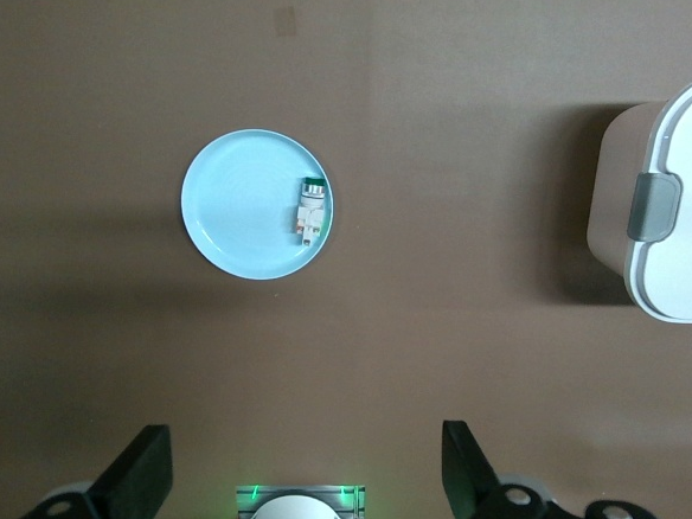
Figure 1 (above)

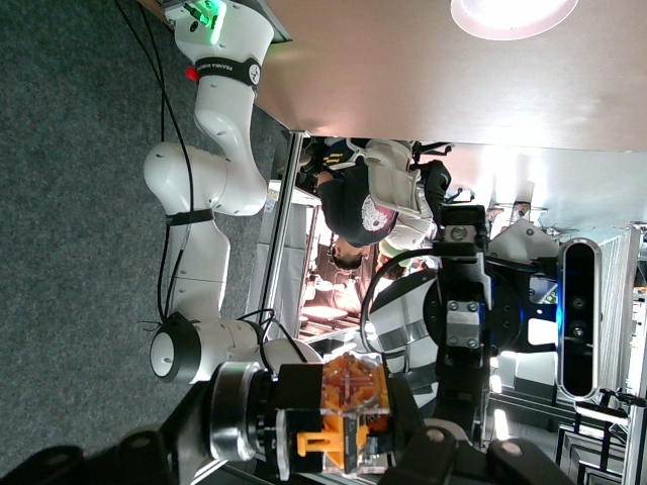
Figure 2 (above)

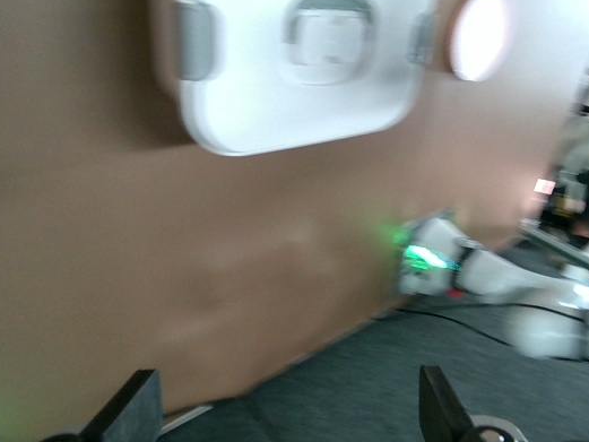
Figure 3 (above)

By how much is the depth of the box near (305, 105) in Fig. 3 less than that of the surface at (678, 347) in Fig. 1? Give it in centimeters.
14.3 centimetres
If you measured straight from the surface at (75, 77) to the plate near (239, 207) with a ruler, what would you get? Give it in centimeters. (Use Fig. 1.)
24.1 centimetres
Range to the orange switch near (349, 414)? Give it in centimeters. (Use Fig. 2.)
12.6 centimetres
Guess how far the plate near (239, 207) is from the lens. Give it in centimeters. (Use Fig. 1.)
57.2 centimetres
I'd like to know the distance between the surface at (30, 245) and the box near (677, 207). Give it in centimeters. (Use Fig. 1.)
73.3 centimetres
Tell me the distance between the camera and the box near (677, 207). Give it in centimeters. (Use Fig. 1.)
42.9 centimetres
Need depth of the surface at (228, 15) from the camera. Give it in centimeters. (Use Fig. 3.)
39.9 centimetres
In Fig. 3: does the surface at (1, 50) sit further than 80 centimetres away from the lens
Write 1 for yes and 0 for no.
0
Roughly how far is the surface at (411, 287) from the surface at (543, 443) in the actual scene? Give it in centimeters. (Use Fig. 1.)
32.2 centimetres
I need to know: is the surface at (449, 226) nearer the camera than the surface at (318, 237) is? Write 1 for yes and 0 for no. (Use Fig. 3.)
0
